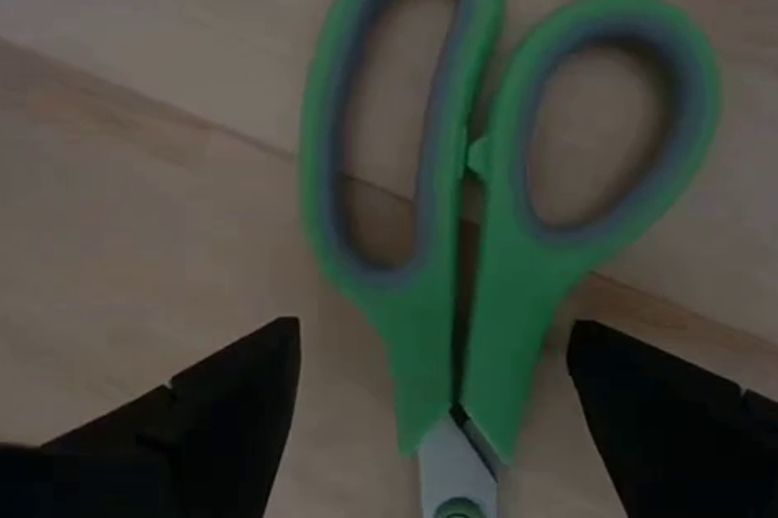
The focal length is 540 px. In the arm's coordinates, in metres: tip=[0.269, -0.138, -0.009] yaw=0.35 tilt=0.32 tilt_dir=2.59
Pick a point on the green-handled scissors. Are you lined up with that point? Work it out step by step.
Green-handled scissors: pixel (437, 235)
Where the gripper would land: (450, 348)
Offset right in the image ≈ -0.001 m
Offset up in the image ≈ 0.024 m
Image right, in the arm's axes = (cos(yaw), sin(yaw)) = (cos(0.35), sin(0.35)) = (0.939, 0.343)
Image up, in the arm's axes = (-sin(yaw), cos(yaw)) = (-0.343, 0.939)
Move = offset right * image right + offset up * image up = -0.001 * (0.939, 0.343) + 0.024 * (-0.343, 0.939) = (-0.009, 0.022) m
Target = tip + move = (0.269, -0.138) + (-0.009, 0.022) = (0.260, -0.116) m
Length of the move = sqrt((-0.009)^2 + 0.022^2) = 0.024 m
Lined up (within 0.02 m)? 0.024 >= 0.02, so no
